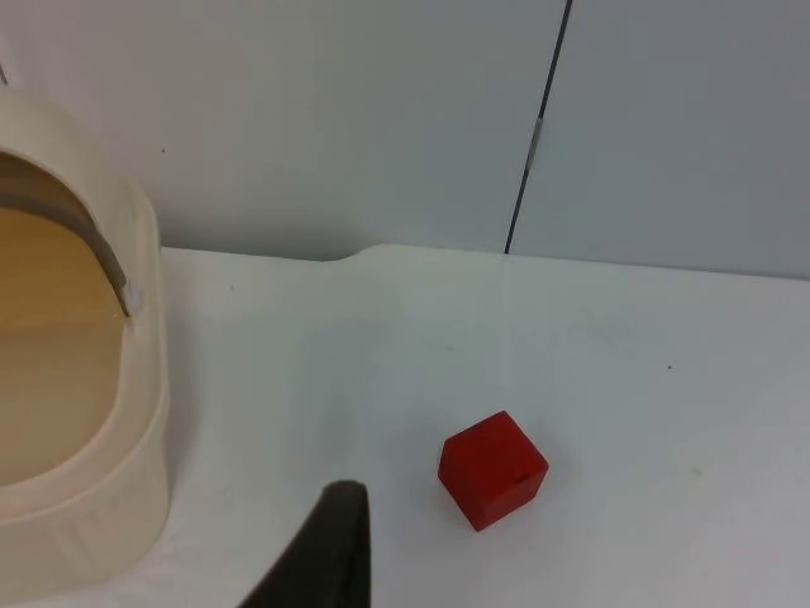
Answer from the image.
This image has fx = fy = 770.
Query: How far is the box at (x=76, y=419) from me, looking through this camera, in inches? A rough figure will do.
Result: 22 inches
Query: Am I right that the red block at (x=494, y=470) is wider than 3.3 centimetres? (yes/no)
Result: Yes
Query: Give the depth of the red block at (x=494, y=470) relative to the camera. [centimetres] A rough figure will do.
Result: 50 centimetres
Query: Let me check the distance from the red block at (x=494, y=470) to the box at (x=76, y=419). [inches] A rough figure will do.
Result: 12 inches
